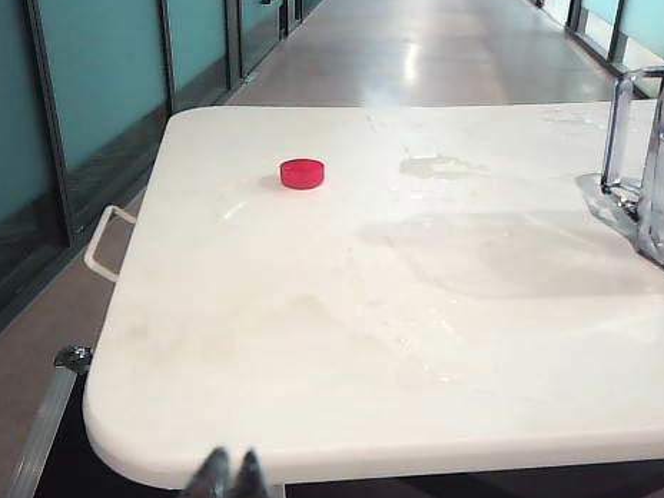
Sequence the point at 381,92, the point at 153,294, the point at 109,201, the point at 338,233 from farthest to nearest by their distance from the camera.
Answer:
the point at 381,92 > the point at 109,201 > the point at 338,233 > the point at 153,294

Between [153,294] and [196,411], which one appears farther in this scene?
[153,294]

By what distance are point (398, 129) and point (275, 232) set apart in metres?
0.232

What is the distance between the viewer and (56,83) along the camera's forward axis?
71.22 inches

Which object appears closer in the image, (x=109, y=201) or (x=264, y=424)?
(x=264, y=424)

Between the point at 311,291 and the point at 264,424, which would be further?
the point at 311,291

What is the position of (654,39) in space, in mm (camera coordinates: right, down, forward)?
(1690, -1103, 3470)

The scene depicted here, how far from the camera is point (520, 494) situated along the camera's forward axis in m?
0.555

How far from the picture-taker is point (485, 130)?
23.11 inches

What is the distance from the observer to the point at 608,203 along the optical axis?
17.68 inches

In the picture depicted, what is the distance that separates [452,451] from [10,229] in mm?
1674

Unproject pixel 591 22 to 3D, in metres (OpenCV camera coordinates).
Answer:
(1.822, -1.598, 4.616)

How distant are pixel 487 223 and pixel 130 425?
255 millimetres

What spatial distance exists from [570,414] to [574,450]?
1.5 cm

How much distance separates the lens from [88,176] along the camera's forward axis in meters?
2.052

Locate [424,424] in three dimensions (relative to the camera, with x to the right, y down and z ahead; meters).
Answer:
(0.036, 0.068, 0.260)

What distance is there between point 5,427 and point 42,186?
717mm

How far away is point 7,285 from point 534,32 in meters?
4.473

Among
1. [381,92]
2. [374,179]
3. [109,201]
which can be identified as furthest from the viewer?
[381,92]

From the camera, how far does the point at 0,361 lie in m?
1.528

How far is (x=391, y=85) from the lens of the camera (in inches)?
144.73

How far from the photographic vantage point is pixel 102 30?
2045 mm

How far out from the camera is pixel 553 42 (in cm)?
468.4
